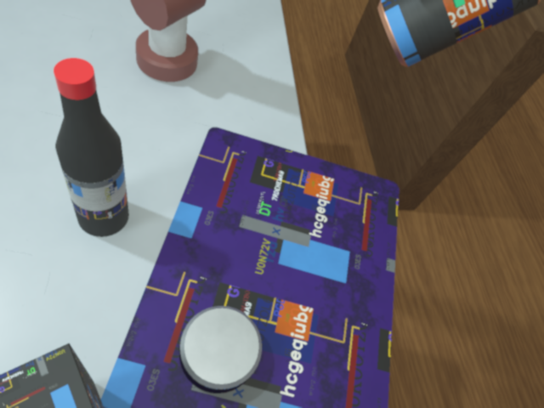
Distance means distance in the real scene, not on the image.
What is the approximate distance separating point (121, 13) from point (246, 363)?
2.007 feet

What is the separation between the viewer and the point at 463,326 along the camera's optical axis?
134.0 centimetres

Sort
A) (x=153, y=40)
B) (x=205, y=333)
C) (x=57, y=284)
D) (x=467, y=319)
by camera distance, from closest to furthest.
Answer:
(x=205, y=333) → (x=57, y=284) → (x=153, y=40) → (x=467, y=319)

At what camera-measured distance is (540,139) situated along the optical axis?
74.86 inches

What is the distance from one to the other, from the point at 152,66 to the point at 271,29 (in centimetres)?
26.1

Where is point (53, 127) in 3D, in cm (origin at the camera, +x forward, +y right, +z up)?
(59.4, -29.4, 10.3)

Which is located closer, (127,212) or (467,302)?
(127,212)

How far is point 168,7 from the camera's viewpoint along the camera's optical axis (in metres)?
0.570

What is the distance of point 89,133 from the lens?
15.45 inches

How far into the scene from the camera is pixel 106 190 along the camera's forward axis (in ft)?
1.485

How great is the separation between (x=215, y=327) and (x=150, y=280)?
0.103 meters

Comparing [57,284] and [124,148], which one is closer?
[57,284]

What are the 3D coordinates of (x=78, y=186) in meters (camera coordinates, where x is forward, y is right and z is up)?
(0.438, -0.193, 0.017)

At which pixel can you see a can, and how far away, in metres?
(219,349), 0.451 metres

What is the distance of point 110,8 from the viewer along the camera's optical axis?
2.438 ft

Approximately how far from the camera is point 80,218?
0.500 metres

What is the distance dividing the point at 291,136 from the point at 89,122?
0.351m

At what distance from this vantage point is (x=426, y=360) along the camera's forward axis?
1.256 m

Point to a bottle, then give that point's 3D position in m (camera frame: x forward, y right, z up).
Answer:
[89,152], at (0.403, -0.167, 0.047)
